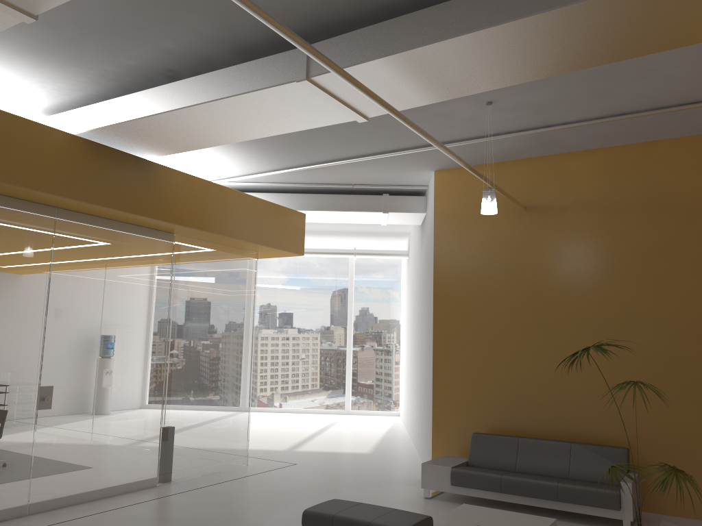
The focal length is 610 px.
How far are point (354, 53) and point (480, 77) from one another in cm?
106

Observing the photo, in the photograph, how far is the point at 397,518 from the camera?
16.7 feet

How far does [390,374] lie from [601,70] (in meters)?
12.0

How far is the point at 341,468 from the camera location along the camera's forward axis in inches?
362

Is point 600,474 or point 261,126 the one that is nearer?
point 261,126

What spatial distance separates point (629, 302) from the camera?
24.7ft

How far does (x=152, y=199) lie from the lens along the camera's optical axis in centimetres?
731

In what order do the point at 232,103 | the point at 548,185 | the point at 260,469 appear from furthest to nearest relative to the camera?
the point at 260,469 → the point at 548,185 → the point at 232,103

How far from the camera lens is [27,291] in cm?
645

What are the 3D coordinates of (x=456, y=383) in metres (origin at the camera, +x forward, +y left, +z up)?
(8.55, -1.48, -1.69)

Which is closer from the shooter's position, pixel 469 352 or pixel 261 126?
pixel 261 126

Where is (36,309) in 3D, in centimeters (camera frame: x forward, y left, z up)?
(653, 338, -50)

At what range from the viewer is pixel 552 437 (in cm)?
779

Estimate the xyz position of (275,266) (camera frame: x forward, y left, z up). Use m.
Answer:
(17.21, 2.13, -0.09)

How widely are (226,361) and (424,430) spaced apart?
333cm

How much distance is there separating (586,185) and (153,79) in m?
5.48

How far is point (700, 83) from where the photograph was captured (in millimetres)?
5991

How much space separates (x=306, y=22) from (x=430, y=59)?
115 centimetres

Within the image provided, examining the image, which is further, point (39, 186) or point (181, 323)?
point (181, 323)

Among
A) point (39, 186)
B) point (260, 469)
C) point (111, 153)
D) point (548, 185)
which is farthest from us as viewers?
point (260, 469)

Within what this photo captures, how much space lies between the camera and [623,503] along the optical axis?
6.35 metres

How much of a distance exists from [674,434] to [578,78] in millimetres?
4268

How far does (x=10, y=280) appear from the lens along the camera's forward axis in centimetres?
631
